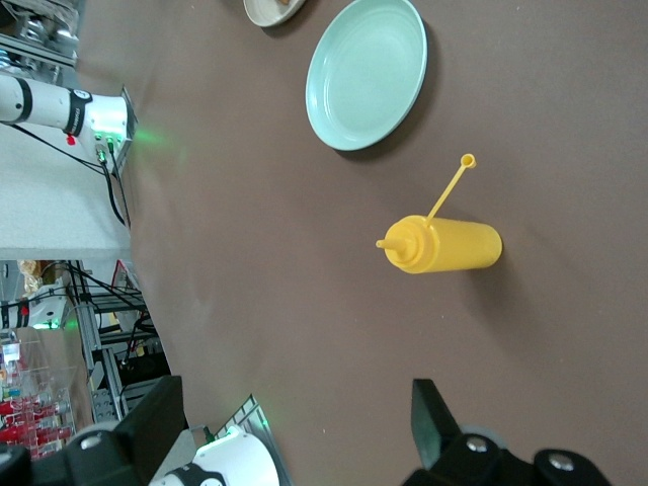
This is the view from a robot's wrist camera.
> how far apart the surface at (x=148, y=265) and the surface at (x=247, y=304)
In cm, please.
Estimated: 45.2 centimetres.
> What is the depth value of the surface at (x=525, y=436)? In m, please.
Around 0.380 metres.
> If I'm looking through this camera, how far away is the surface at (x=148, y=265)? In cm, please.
I'd say 102.2 centimetres.
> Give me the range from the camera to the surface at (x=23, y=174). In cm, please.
127.3 centimetres, roughly.
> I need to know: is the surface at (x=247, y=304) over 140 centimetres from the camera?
No.
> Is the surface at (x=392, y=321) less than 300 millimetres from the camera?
No.
